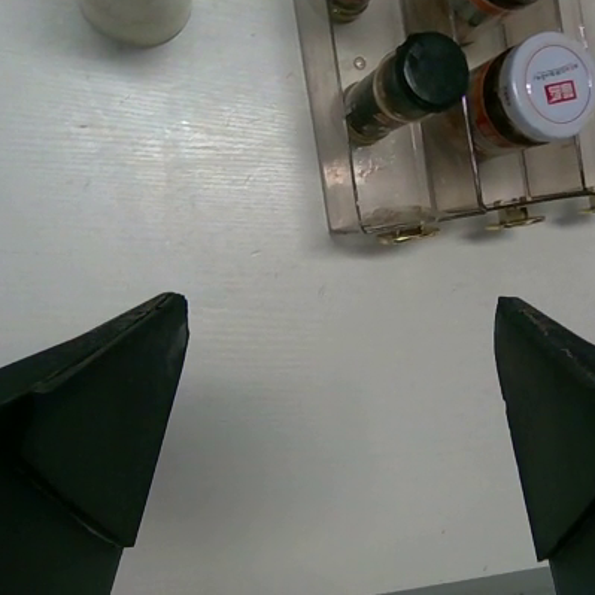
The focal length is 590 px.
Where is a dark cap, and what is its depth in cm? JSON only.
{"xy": [431, 66], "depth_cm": 29.1}
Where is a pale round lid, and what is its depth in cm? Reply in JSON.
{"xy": [551, 76], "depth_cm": 32.9}
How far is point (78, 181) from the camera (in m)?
0.334
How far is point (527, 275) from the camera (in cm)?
43.7
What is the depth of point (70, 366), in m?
0.095
